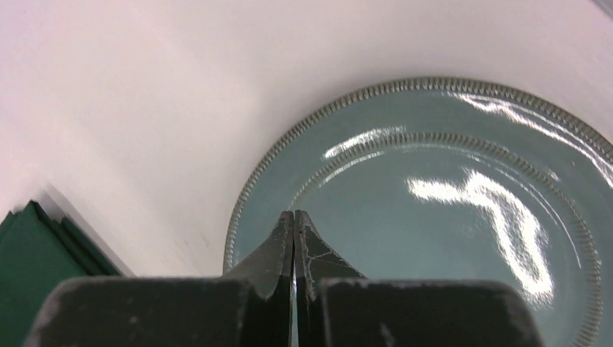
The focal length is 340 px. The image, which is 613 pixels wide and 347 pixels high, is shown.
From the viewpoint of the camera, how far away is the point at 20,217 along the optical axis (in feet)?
0.78

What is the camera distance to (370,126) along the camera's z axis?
0.18m

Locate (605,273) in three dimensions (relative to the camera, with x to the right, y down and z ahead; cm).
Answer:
(14.7, 4.9, 17.0)

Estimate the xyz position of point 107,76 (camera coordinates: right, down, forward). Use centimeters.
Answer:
(-13.2, -6.4, 22.1)

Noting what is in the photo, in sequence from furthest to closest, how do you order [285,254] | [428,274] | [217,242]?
[217,242] → [428,274] → [285,254]

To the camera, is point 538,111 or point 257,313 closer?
point 257,313

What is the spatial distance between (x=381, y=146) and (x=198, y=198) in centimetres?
11.8

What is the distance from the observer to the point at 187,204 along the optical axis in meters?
0.22

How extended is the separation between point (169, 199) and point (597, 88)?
0.812 feet

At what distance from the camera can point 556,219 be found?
173 mm

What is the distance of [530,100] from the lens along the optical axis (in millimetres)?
167

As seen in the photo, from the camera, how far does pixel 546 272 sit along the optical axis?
0.584ft

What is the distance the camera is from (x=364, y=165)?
18.9 cm

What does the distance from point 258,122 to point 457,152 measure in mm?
113

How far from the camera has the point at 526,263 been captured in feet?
0.59

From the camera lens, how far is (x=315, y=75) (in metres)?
0.20

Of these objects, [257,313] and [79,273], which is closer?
[257,313]

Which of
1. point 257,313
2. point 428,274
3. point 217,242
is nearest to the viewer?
point 257,313

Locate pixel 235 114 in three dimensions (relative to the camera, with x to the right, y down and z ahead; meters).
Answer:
(-0.044, -0.036, 0.207)

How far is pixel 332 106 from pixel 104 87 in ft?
0.50

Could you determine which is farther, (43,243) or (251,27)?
(43,243)

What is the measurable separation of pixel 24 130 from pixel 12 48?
5.7 cm

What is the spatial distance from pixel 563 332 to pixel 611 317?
22mm
